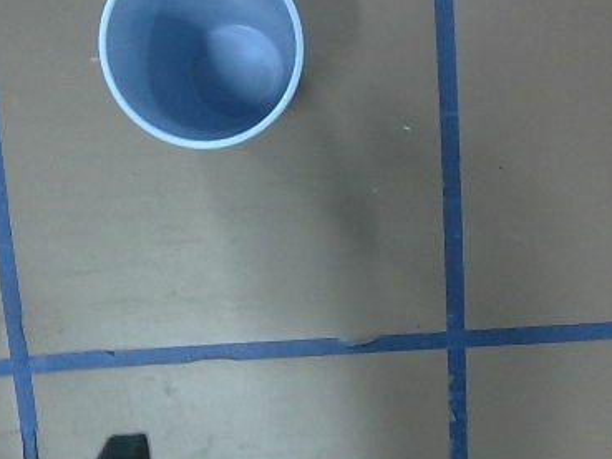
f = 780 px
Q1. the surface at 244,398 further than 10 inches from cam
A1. yes

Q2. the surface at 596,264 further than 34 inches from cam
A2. no

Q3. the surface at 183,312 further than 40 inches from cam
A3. no

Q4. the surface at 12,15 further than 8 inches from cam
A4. yes

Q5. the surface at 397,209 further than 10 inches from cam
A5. yes

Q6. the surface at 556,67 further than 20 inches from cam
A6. no

